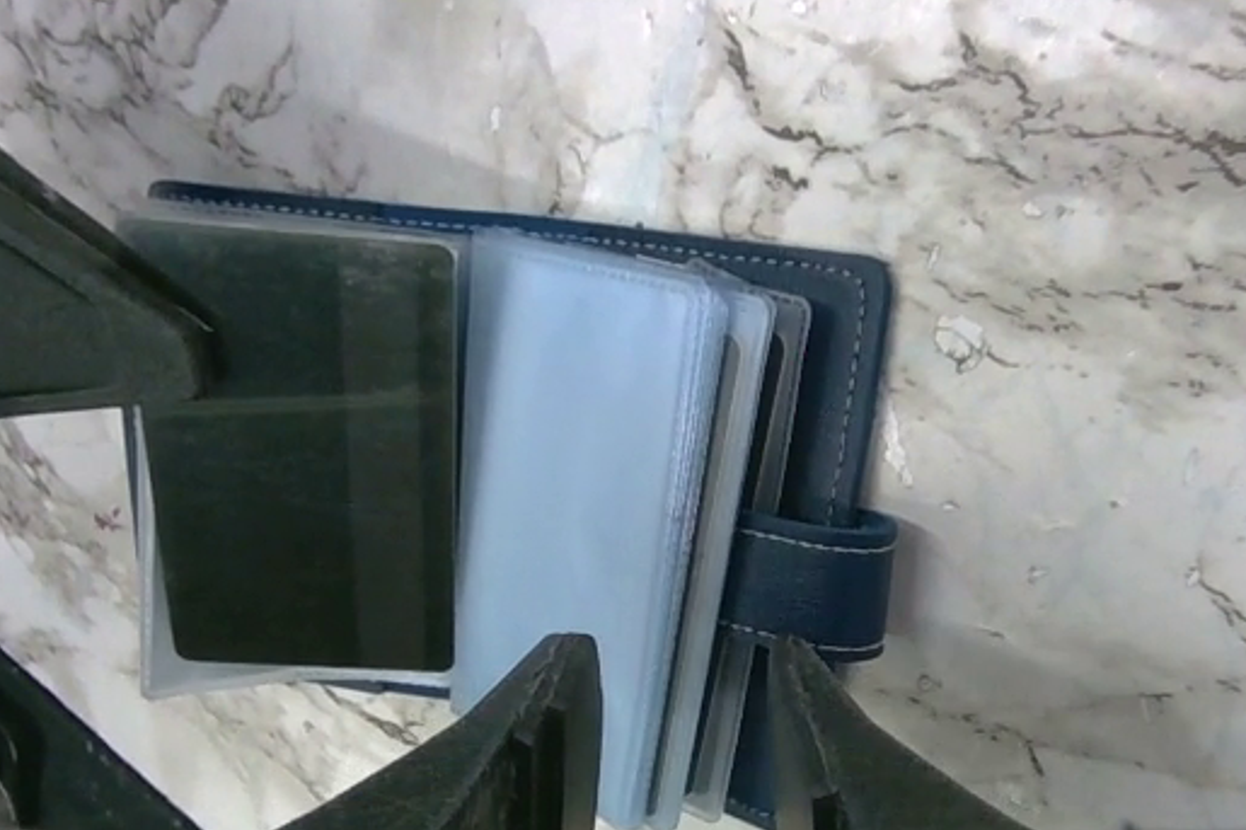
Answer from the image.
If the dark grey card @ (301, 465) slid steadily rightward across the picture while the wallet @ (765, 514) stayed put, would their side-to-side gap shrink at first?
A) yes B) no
A)
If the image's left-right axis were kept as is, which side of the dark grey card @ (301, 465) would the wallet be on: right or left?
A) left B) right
B)
